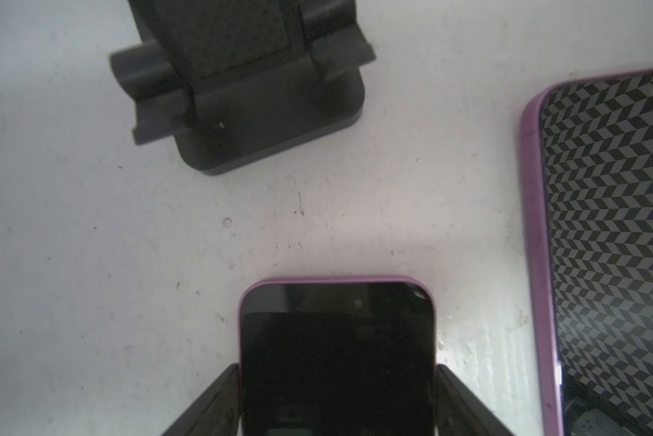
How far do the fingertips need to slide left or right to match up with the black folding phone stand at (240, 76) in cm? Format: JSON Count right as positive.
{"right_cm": -2.7}
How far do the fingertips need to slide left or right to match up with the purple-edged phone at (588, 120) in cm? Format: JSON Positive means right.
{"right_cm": 9.3}
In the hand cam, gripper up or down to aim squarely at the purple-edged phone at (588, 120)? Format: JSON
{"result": "up"}
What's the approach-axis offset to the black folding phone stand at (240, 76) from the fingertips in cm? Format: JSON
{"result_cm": 2.7}
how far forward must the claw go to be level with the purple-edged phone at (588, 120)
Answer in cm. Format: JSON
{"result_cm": 3.4}
